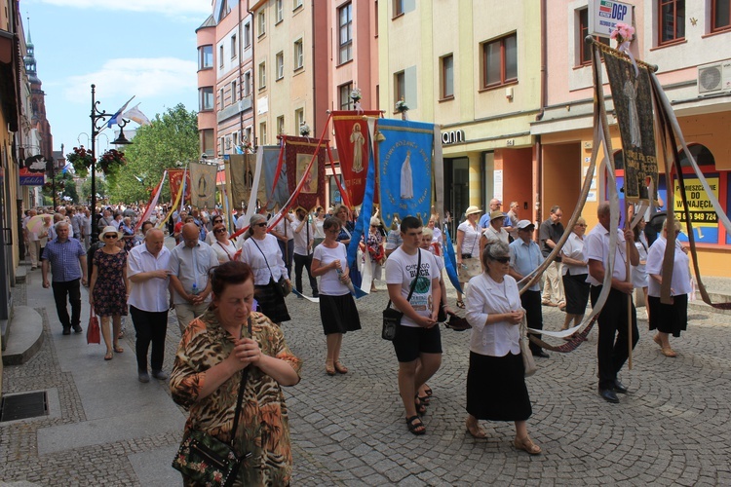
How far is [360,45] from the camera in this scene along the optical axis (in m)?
27.2

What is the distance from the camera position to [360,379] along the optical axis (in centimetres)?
698

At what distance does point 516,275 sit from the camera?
794 centimetres

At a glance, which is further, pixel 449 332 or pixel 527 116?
pixel 527 116

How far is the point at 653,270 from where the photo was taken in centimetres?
778

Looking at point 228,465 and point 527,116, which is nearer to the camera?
point 228,465

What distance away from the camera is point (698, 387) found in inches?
251

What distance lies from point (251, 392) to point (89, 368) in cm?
571

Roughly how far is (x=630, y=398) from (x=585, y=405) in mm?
507

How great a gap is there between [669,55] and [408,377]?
474 inches

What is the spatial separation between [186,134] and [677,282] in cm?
5425

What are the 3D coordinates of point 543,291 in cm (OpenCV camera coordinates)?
(332, 90, 1200)

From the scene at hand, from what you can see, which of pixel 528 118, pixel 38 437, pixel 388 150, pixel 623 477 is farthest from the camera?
pixel 528 118

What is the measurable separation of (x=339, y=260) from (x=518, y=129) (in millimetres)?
12659

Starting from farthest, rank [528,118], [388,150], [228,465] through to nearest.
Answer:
[528,118], [388,150], [228,465]

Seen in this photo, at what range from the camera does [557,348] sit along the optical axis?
521 cm

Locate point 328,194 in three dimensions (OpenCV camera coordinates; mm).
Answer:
(-1734, -2335, 30484)

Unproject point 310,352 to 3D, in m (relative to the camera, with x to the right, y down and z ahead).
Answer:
(-0.71, 1.41, 8.34)

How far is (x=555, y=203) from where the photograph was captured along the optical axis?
1811 centimetres

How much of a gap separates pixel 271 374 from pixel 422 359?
293cm

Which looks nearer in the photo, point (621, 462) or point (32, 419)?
point (621, 462)

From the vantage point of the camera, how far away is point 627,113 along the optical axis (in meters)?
5.05

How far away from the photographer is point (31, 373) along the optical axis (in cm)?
757
